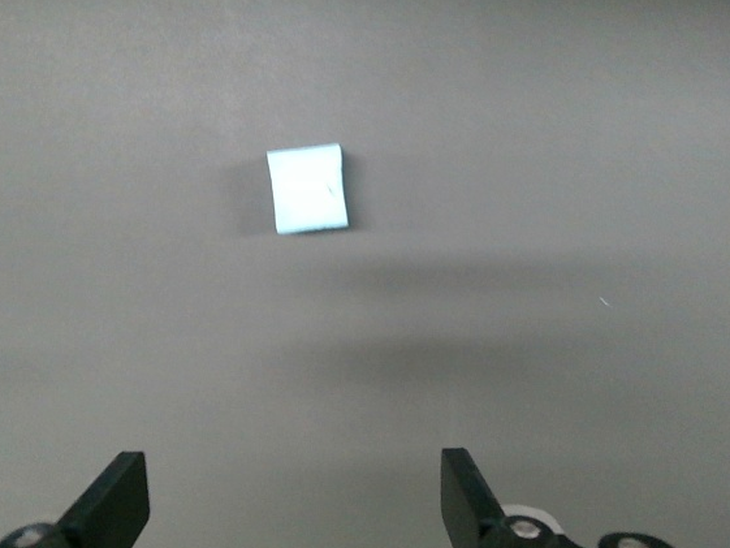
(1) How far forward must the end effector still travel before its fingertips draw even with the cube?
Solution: In the gripper's forward direction, the gap from the tips to the cube measures 9.8 in.
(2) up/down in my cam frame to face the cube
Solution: As shown by the wrist cam, the gripper reaches the cube in aim by moving up.
